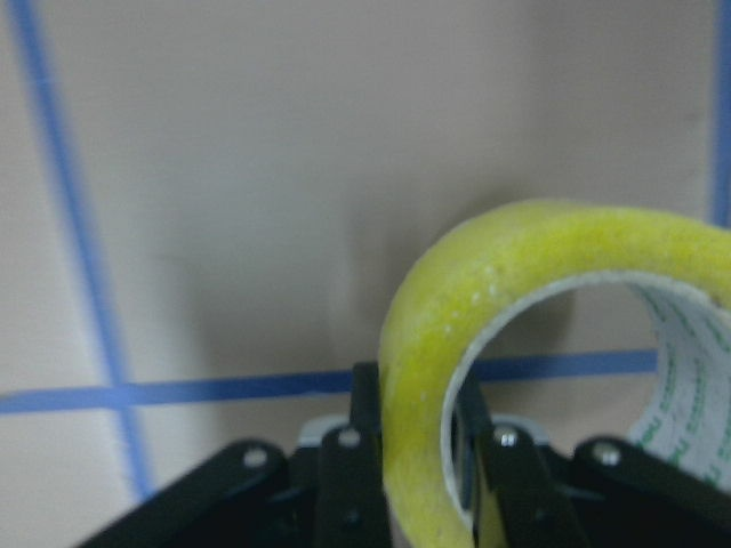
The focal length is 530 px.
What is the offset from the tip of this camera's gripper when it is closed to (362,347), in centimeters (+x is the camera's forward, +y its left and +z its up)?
(4.3, 1.6, 1.0)

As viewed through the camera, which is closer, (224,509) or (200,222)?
(224,509)

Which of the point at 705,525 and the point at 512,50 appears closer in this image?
the point at 705,525

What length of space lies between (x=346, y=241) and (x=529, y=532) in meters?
0.129

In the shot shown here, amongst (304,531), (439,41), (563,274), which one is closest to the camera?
(304,531)

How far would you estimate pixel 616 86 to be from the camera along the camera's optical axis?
18.0 centimetres

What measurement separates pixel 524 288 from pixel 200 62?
0.131 meters

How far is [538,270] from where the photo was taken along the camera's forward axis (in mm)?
117

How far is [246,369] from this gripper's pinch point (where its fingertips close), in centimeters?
7.6

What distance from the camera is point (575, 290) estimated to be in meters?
0.197

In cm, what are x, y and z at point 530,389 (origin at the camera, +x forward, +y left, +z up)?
(20.7, -6.0, -4.6)

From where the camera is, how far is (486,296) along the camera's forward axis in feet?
0.387

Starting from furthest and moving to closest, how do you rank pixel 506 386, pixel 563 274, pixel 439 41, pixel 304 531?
1. pixel 506 386
2. pixel 439 41
3. pixel 563 274
4. pixel 304 531

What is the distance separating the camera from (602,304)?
19.8 centimetres

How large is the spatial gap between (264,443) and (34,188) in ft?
0.455

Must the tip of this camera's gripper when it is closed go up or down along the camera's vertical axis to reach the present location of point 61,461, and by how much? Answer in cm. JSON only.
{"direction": "down", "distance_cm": 3.8}

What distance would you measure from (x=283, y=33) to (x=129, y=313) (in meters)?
0.114

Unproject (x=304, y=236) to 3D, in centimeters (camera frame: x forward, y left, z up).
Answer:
(19.2, 2.5, 1.3)

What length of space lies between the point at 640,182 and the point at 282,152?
0.412 ft

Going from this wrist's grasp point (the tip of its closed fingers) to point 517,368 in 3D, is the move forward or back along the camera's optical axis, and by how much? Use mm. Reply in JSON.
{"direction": "forward", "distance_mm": 45}

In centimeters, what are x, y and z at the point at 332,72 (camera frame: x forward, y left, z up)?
(17.8, 1.4, 6.7)

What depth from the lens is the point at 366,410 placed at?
5.06 inches

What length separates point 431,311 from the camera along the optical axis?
0.396 feet

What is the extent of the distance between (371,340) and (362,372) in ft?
0.154

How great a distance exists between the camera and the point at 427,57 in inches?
6.98

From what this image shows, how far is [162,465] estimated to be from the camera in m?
0.214

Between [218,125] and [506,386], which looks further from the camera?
[506,386]
